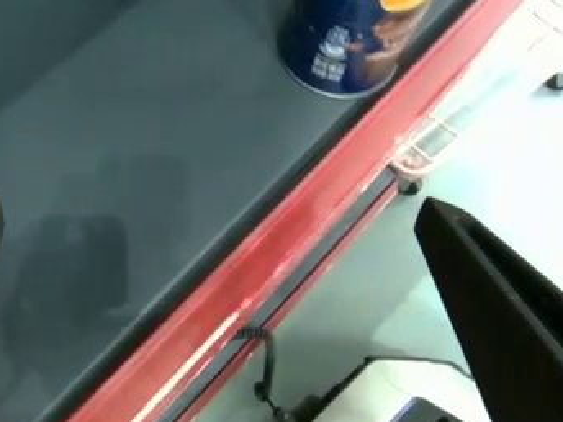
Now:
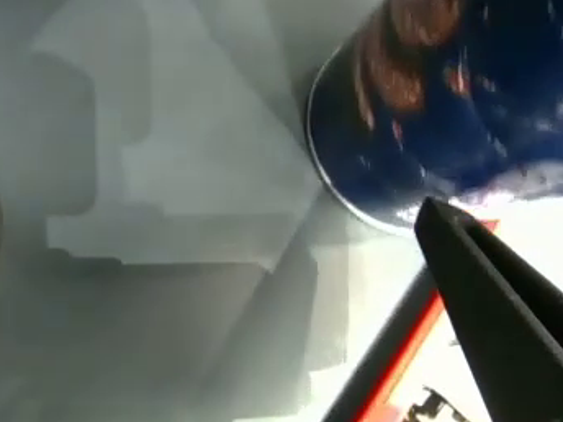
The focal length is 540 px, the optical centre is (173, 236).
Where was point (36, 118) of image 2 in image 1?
[179, 5]
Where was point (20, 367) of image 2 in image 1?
[160, 109]
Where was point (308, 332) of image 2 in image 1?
[312, 109]
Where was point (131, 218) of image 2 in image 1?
[223, 51]
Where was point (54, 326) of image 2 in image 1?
[179, 93]
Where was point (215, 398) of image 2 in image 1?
[259, 132]
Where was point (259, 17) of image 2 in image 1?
out of view
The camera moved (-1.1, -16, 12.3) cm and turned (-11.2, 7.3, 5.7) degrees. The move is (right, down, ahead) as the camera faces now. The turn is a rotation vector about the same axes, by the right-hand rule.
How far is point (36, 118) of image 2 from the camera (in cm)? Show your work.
Same point in image 1: (179, 5)
Lens distortion: small
Without the rotation = (179, 5) rotated by (11.2, -7.3, -5.7) degrees = (75, -132)
Shift in y = -132 − 118 = -250 px
Pixels from centre = -132 − 236 = -368 px
Depth = (focal length × move down − pixels from centre × move ahead) ÷ shift = (540 × (-16) − (-368) × 12.3) ÷ (-250) = (-8640 − (-4526.4)) ÷ (-250) = -4113.6 ÷ (-250) = 16.5 cm
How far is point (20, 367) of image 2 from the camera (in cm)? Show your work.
Same point in image 1: (160, 109)
Lens distortion: small
Without the rotation = (160, 109) rotated by (11.2, -7.3, -5.7) degrees = (68, -6)
Shift in y = -6 − 367 = -373 px
Pixels from centre = -6 − 236 = -242 px
Depth = (focal length × move down − pixels from centre × move ahead) ÷ shift = (540 × (-16) − (-242) × 12.3) ÷ (-373) = (-8640 − (-2976.6)) ÷ (-373) = -5663.4 ÷ (-373) = 15.2 cm
